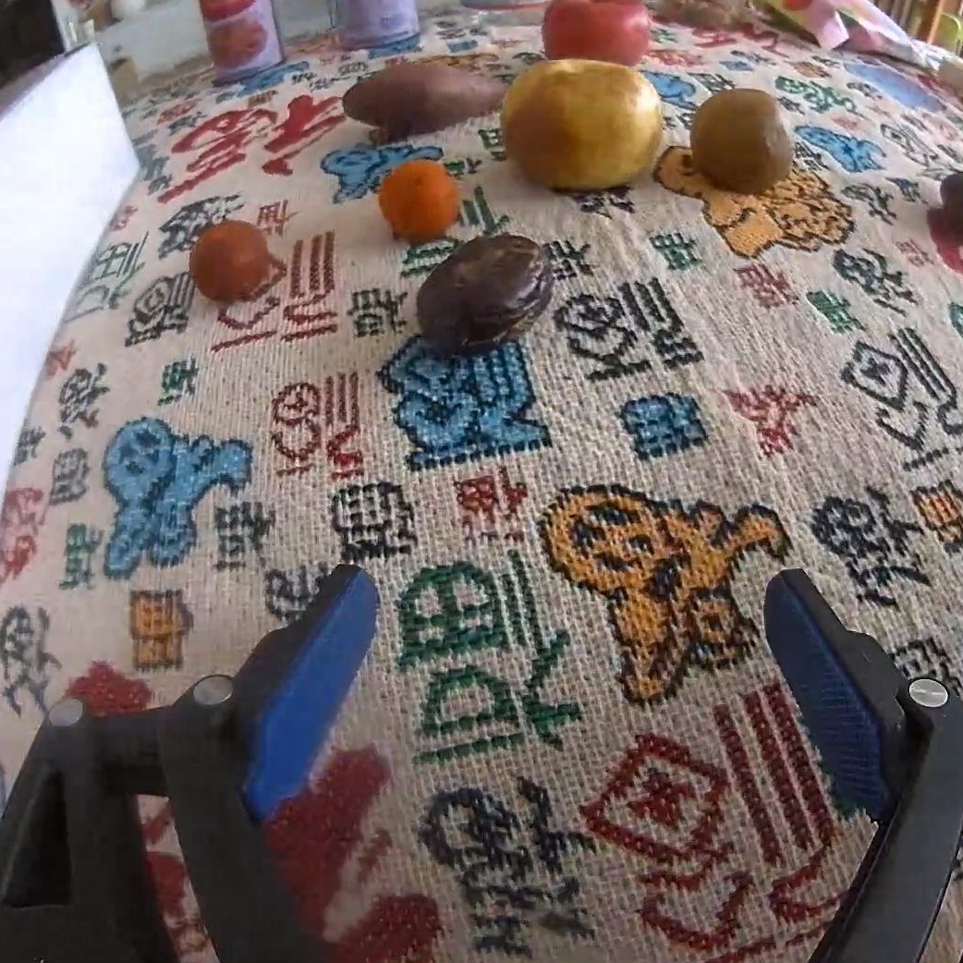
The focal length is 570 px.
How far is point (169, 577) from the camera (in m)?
0.124
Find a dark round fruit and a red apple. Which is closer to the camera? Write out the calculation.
Dark round fruit: pixel (493, 286), depth ≈ 15.4 cm
Red apple: pixel (586, 23), depth ≈ 27.0 cm
Comparison: 15.4 < 27.0
Closer to the camera: dark round fruit
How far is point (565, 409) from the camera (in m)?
0.160
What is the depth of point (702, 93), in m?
0.302
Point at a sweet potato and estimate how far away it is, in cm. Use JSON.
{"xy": [407, 98], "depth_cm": 23.6}
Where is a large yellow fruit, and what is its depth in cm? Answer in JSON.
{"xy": [581, 123], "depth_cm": 19.1}
